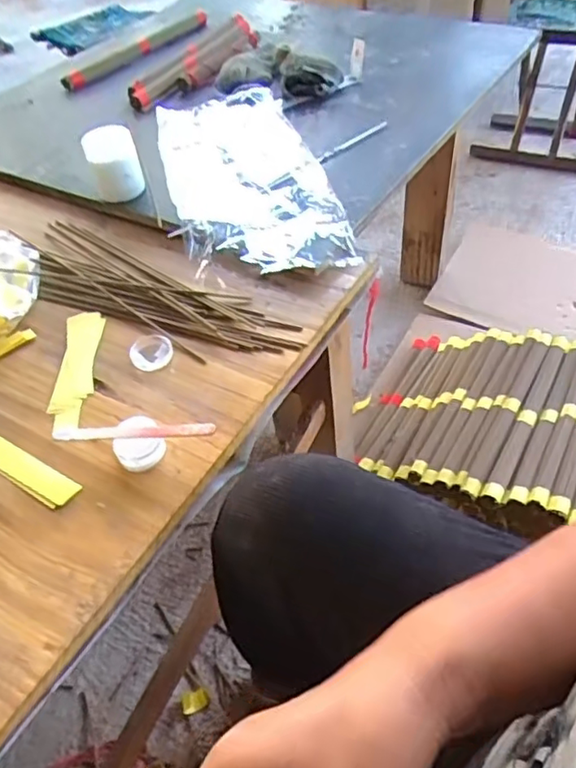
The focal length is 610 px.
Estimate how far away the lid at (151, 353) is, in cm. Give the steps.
Edge pixels: (128, 353), (173, 353)
Real span ≈ 4.1 cm
Apparent span = 173 - 128 = 45 px
Distance = focal length × real span / apparent span = 610 × 4.1 / 45 = 55.6 cm
